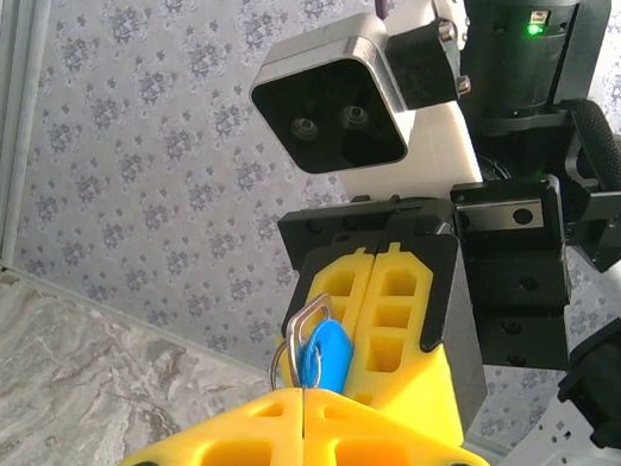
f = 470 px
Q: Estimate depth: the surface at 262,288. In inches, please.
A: Estimated at 31.0 inches.
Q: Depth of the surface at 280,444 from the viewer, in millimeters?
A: It's roughly 69 millimeters from the lens.
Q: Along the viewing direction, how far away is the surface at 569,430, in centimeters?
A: Somewhere near 42.6 centimeters.
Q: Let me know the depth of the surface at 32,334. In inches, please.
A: Its depth is about 25.7 inches.
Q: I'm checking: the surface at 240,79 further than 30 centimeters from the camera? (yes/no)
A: Yes.
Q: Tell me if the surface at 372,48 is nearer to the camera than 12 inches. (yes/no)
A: Yes.
